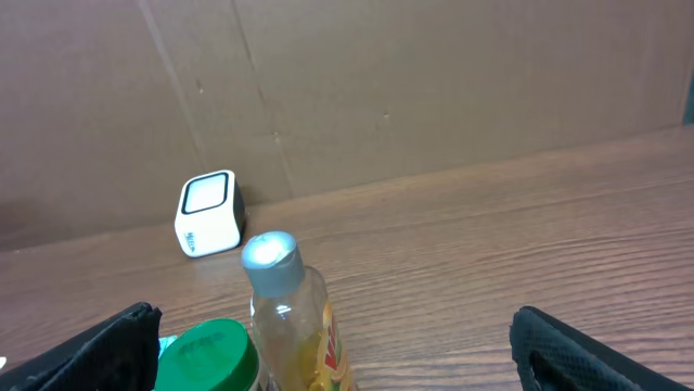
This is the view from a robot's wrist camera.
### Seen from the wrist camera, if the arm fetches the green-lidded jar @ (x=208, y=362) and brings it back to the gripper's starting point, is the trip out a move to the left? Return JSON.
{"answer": "yes"}

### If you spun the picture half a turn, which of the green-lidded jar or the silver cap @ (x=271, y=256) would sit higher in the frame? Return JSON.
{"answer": "the green-lidded jar"}

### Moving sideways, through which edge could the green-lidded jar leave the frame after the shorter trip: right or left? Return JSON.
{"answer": "left"}

